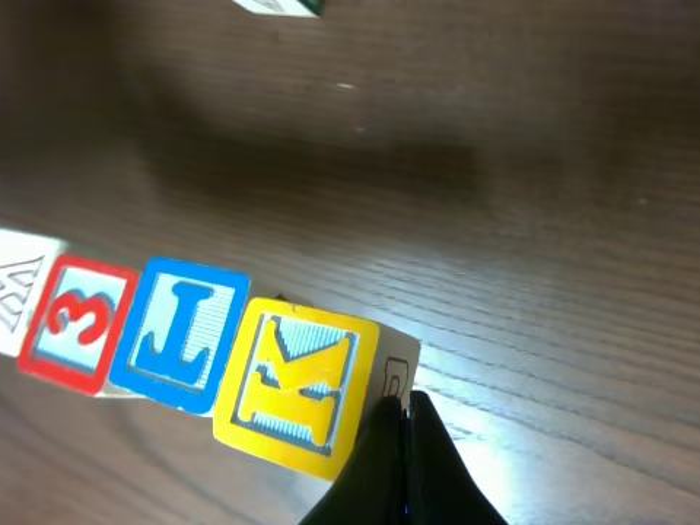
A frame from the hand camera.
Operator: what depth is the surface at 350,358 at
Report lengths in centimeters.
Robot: 8.4 cm
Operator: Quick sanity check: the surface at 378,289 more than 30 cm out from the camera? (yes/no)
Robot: no
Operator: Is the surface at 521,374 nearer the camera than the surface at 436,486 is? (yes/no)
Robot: no
